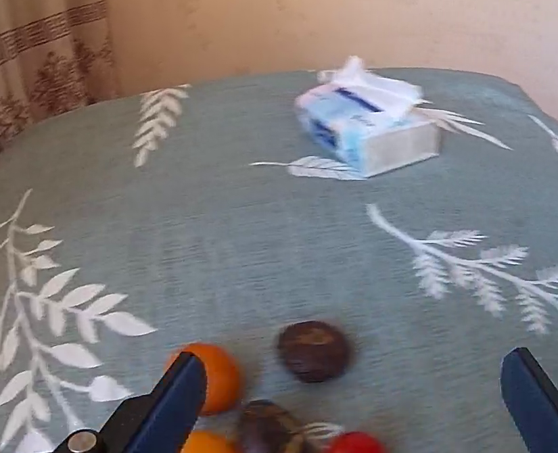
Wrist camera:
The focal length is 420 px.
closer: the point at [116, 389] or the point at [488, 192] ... the point at [116, 389]
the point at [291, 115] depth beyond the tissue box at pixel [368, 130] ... 127 mm
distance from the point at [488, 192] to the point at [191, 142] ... 313 mm
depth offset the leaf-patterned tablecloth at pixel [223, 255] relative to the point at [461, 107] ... -175 mm
